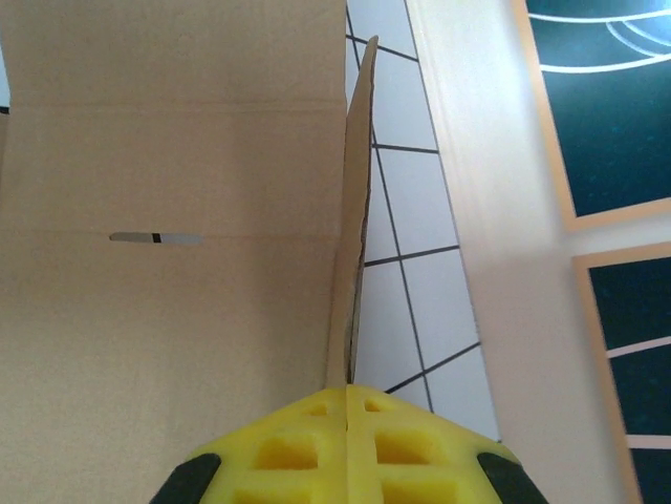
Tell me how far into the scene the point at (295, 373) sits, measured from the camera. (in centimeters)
17 centimeters
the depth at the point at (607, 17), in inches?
12 inches
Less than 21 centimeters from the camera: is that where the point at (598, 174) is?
nope
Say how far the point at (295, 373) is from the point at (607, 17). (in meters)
0.35 meters
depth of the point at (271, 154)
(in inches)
7 inches
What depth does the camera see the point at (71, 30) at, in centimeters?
18 centimeters
